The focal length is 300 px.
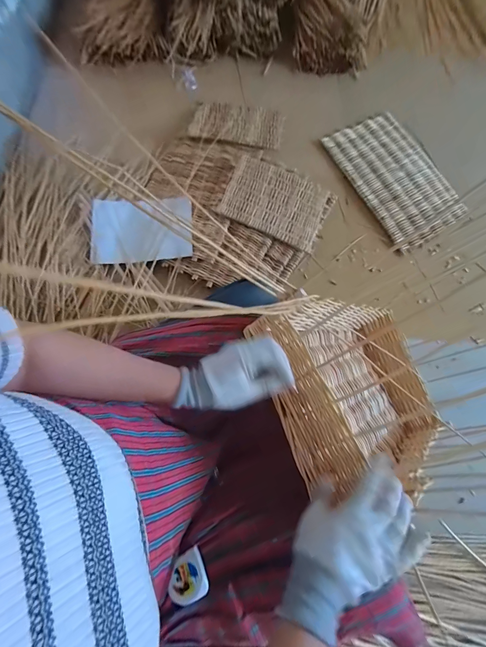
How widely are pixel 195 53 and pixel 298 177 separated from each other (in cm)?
69.6

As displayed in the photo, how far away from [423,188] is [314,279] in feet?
1.73

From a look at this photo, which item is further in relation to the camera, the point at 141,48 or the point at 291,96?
the point at 291,96

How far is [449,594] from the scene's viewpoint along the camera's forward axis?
0.73m

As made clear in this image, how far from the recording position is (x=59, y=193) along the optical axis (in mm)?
1022

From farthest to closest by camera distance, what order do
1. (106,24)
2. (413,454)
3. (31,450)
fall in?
(106,24)
(413,454)
(31,450)

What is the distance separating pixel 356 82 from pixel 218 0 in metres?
0.60

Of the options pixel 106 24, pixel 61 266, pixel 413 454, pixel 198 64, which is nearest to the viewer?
pixel 413 454

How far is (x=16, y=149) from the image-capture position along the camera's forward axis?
1011mm

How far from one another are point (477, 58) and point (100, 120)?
5.678ft

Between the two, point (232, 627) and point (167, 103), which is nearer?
point (232, 627)

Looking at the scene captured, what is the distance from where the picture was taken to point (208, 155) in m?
1.04

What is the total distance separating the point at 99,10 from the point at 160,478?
1.53m

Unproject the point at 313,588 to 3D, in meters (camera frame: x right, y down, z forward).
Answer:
(0.075, 0.280, 0.317)

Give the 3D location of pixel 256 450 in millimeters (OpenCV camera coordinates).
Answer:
(30, 277, 657)

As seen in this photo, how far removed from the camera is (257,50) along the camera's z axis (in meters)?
1.23

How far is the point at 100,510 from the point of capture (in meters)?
0.21

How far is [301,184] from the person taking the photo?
1.01 m

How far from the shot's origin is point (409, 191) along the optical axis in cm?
104.6

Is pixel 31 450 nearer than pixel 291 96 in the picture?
Yes

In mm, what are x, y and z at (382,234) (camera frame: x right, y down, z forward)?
(482, -308, 1042)

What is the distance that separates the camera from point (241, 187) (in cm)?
97.3

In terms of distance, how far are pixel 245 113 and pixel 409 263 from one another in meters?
0.80
